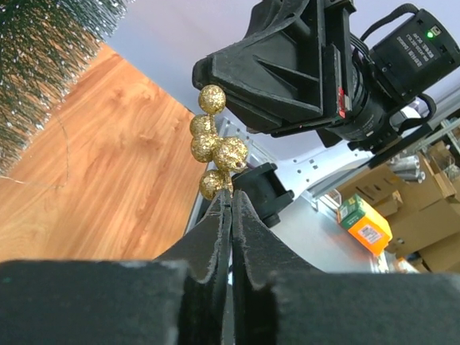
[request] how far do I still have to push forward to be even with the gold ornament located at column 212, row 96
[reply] About 4.4 centimeters
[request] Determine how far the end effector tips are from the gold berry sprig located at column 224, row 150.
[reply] About 2.1 centimeters
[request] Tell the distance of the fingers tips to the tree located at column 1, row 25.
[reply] About 16.7 centimeters
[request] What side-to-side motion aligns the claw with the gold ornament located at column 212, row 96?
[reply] 0.9 centimeters to the left
